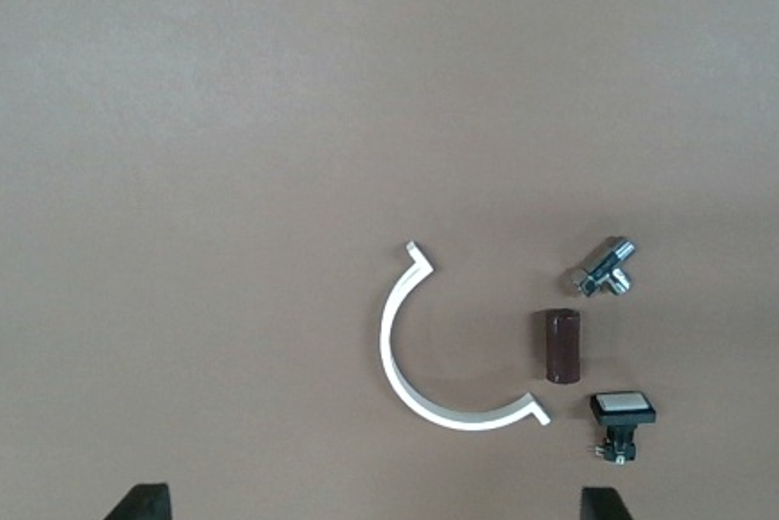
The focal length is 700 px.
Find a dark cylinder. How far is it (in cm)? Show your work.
Location: (563, 323)
Endpoints: (562, 309), (562, 382)
Size in the image = 382 − 309 = 73 px
Physical size ≈ 6.5 cm
Distance = focal length × physical size ÷ size in the image = 700 × 6.5 ÷ 73 = 62.3 cm
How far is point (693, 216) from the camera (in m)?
0.604
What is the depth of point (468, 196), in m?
0.593
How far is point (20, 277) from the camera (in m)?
0.591
